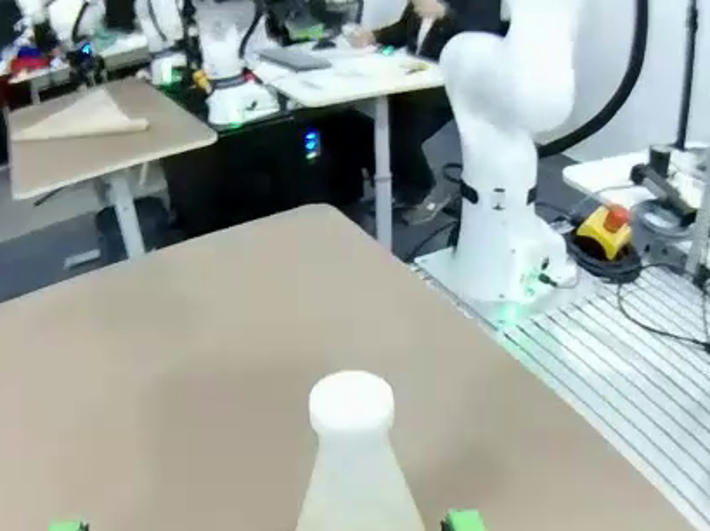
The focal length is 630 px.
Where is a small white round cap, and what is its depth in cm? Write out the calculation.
Position in the image: (348, 402)
Edges: (310, 401), (393, 401)
Size in pixels = 393 - 310 = 83 px
Actual size ≈ 5.0 cm
Depth = focal length × actual size / size in pixels = 630 × 5.0 / 83 = 38.0 cm
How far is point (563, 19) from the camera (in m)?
0.666
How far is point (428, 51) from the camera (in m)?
2.236
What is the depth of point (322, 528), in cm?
41.8
